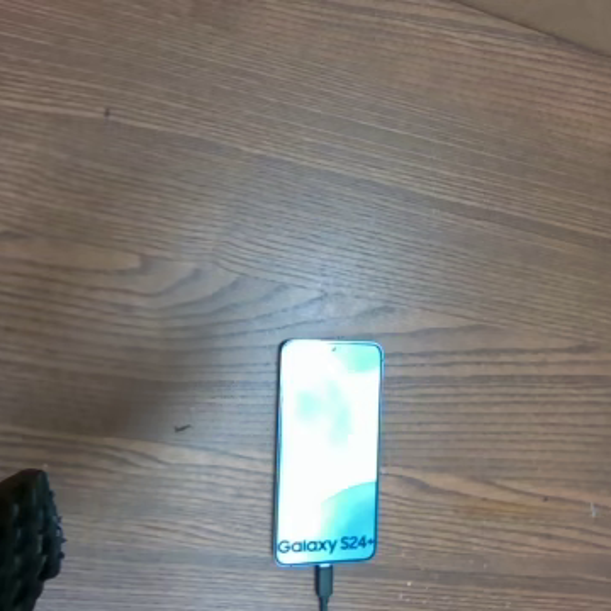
<question>How far off are the gripper fingertips from the phone at 330,370 in cm?</question>
<answer>about 29.8 centimetres</answer>
